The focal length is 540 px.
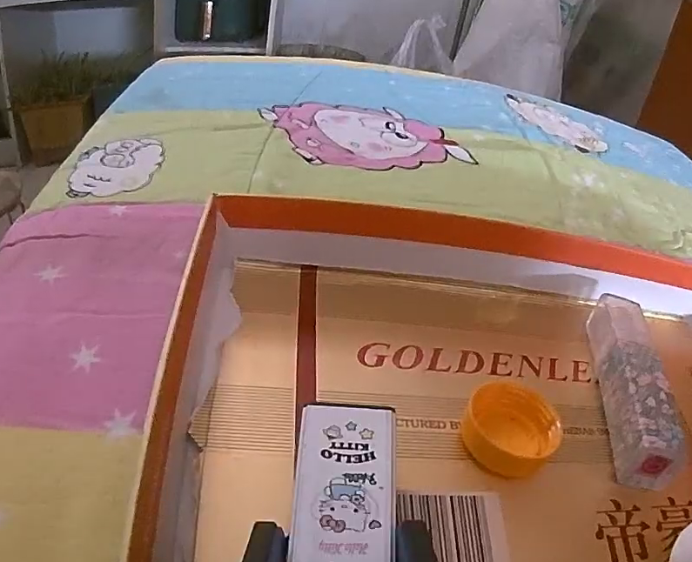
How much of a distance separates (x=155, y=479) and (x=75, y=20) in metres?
1.879

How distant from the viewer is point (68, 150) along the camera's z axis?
153.2cm

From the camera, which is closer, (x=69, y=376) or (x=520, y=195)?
(x=69, y=376)

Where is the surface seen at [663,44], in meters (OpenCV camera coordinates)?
(0.777, -0.644, 1.086)

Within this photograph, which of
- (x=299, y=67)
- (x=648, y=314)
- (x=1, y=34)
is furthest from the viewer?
(x=1, y=34)

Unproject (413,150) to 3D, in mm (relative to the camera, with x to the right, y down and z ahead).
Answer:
(40, -82, 321)

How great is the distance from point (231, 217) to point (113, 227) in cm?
6.6

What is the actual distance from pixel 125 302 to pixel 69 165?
0.135 metres

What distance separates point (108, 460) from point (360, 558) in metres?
0.077

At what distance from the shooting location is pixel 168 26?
4.559ft

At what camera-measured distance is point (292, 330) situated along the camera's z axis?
183mm

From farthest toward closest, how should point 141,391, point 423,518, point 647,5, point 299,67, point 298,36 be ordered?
point 298,36 > point 647,5 > point 299,67 > point 141,391 > point 423,518

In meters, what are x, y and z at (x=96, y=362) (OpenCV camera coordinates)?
(-0.082, 0.024, 0.161)

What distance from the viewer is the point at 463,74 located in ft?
4.479

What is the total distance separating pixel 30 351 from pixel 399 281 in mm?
140

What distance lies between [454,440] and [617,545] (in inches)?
2.41

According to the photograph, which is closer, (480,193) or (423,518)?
(423,518)

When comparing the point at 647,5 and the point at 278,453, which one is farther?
the point at 647,5

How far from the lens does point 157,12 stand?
1.304 meters

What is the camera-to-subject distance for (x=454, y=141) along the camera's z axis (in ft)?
1.133

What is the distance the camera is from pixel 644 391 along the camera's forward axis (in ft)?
0.511

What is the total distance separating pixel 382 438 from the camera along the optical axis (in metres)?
0.132

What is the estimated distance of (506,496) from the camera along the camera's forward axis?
0.141 metres
